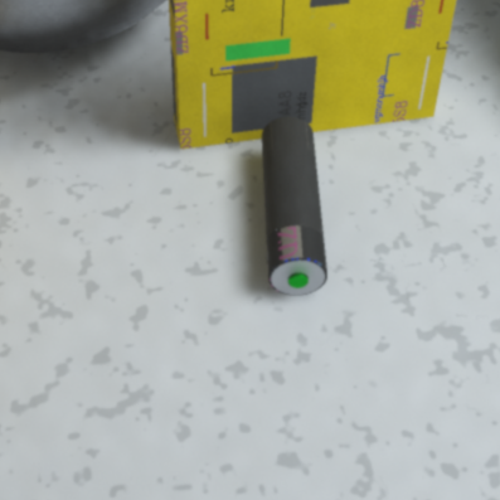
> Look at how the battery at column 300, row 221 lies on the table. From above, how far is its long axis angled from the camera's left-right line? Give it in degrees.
89 deg.
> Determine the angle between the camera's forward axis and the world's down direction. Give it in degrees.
40 deg.
